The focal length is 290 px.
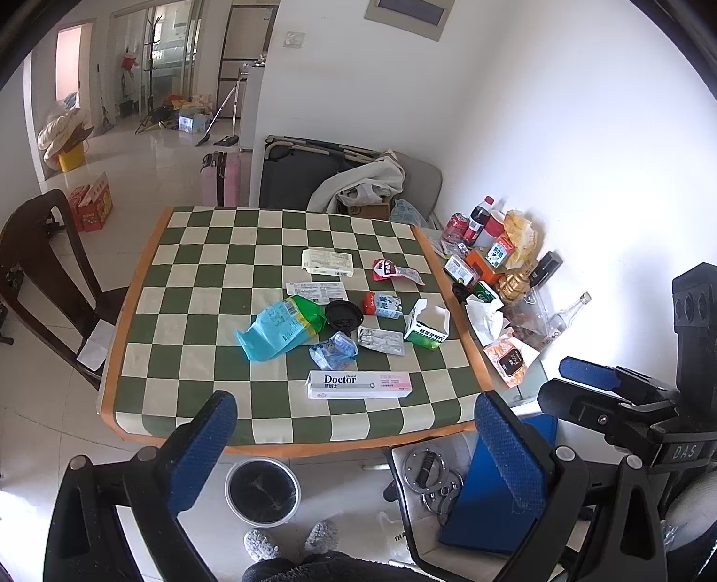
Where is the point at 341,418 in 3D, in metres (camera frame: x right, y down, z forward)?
(-0.033, 0.257, 0.543)

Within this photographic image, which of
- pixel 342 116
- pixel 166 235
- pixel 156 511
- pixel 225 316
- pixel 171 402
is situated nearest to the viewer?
pixel 156 511

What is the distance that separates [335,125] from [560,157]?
1.106 meters

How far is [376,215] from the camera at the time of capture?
145.2 centimetres

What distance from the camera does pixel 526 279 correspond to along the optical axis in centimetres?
77.8

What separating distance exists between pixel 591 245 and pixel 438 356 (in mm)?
571

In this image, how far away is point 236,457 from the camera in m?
1.003

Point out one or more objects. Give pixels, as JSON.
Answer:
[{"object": "tabletop", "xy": [202, 394]}]

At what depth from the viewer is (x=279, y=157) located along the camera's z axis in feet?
4.587

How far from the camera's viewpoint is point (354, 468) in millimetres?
1122

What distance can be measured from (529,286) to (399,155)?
101.5cm

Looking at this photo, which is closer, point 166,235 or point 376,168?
point 166,235

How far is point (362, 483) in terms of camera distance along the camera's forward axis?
108.0cm

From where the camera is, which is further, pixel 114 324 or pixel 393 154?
pixel 393 154

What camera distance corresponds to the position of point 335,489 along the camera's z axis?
3.390 feet

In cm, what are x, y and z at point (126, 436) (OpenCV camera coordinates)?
(-51.8, 31.4, 42.2)

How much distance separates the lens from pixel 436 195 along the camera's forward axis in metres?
1.509

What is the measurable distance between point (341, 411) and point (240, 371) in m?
0.227
